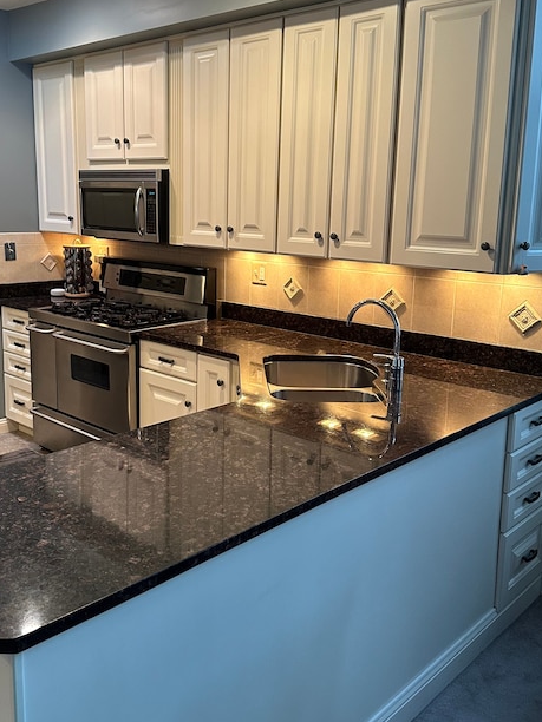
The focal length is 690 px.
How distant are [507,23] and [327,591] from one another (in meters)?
1.81

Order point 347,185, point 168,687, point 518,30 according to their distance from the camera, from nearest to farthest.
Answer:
point 168,687 < point 518,30 < point 347,185

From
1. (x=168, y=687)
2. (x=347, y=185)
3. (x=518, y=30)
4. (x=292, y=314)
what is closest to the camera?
(x=168, y=687)

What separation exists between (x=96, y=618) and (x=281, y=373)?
5.88 ft

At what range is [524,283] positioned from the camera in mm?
2651

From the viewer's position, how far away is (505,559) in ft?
8.29

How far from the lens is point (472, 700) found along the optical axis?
7.46 ft

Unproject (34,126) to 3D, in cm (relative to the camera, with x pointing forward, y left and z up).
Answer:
(414, 147, 146)

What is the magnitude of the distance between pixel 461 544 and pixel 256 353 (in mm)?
1111

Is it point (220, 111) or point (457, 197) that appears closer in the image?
point (457, 197)

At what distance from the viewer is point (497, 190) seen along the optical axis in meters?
2.30

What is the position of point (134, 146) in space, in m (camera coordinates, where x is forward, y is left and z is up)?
(3.53, 0.72, 1.13)

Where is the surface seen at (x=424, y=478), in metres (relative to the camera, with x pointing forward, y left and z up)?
(2.00, -0.43, -0.33)

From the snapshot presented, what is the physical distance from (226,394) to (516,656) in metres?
1.43

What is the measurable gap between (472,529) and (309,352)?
3.28 feet

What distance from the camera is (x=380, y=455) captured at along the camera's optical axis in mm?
1817

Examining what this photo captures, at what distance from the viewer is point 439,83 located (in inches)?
93.2

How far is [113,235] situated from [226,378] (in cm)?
130

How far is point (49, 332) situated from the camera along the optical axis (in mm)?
3725

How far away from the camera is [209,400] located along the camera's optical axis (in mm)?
3023

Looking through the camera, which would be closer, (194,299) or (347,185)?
(347,185)

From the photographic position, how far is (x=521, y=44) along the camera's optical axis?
218 centimetres

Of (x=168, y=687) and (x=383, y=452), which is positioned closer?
(x=168, y=687)
